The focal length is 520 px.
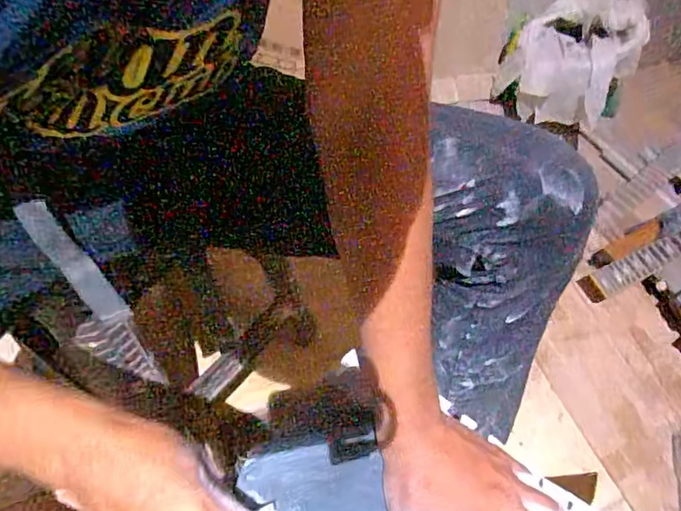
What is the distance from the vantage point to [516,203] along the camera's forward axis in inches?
15.78

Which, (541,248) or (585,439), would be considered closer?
(541,248)

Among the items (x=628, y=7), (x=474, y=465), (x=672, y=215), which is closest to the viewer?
(x=474, y=465)

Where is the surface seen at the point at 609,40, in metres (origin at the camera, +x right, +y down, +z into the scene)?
(0.618, -0.492, 1.149)

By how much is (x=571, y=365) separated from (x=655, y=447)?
19.4 cm

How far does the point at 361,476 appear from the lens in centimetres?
40.8

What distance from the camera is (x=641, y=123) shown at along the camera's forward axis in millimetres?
1368

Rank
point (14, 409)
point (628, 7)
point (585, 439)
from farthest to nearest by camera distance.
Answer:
point (628, 7) > point (585, 439) > point (14, 409)

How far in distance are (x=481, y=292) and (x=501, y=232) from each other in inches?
2.55

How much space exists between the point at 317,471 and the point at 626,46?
1171 mm

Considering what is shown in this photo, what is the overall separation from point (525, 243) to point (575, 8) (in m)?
1.050

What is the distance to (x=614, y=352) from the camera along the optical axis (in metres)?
0.946

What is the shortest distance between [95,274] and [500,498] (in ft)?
1.192

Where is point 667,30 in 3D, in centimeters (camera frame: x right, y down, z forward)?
(91.6, -62.8, 138.3)

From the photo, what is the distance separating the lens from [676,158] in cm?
124.5

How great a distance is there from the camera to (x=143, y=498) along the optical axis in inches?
13.10

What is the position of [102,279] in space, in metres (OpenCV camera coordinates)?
(-0.194, 0.021, 0.456)

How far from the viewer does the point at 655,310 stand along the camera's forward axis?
3.249 feet

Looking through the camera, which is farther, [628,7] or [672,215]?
[628,7]

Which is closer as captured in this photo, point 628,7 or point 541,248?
point 541,248

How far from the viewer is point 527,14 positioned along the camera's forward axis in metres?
1.199

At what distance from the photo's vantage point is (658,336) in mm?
971
